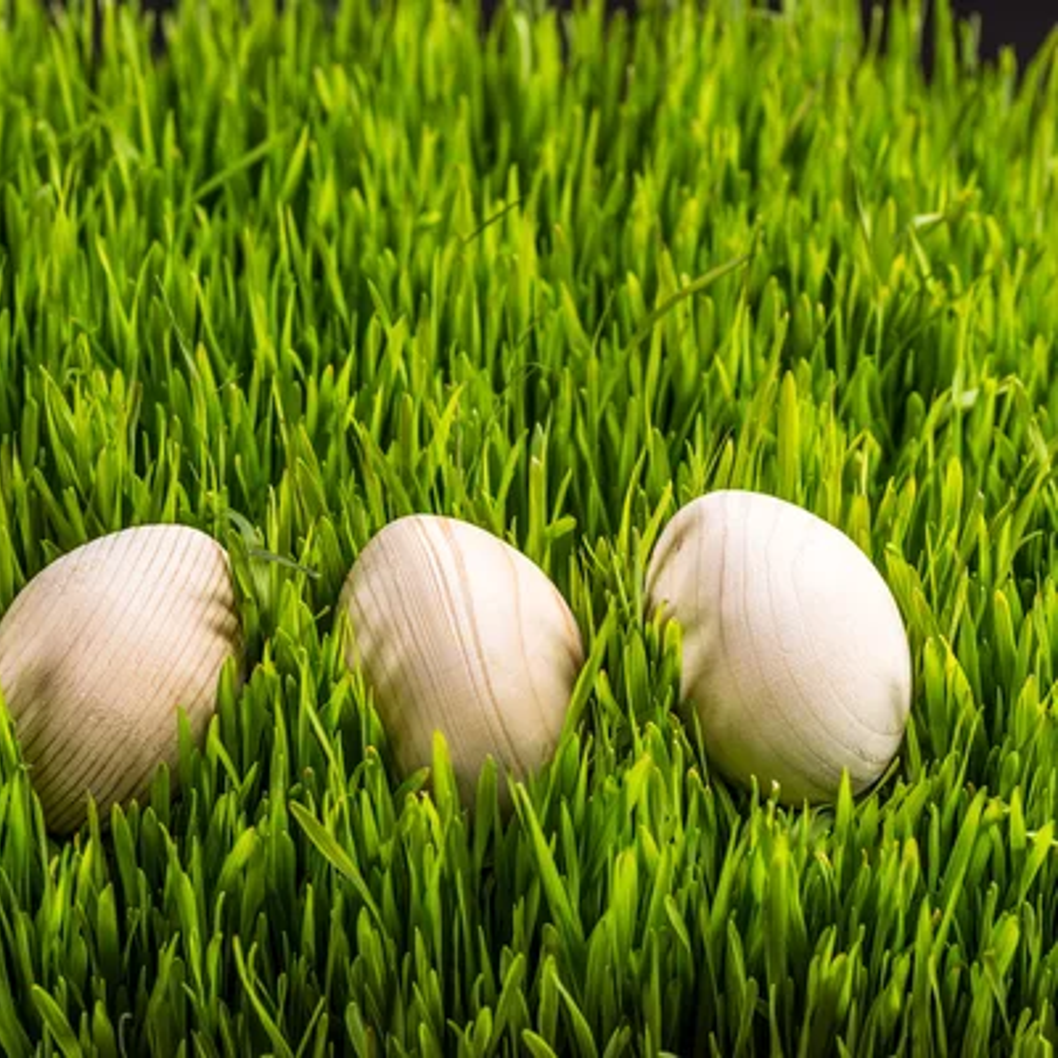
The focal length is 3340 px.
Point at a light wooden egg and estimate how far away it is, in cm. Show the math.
Location: (784, 644)
Opposite edges: (707, 495), (858, 789)
Size in the image = √((858 - 707)² + (789 - 495)²) = 331 px
Real size ≈ 6.2 cm
Depth = focal length · real size / size in the image = 3340 · 6.2 / 331 = 62.6 cm
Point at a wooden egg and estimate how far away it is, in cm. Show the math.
Location: (115, 662)
Opposite edges: (46, 823), (186, 527)
Size in the image = √((186 - 46)² + (823 - 527)²) = 327 px
Real size ≈ 6.1 cm
Depth = focal length · real size / size in the image = 3340 · 6.1 / 327 = 62.3 cm
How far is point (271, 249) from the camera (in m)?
0.77
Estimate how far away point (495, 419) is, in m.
0.70
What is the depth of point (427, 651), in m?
0.62
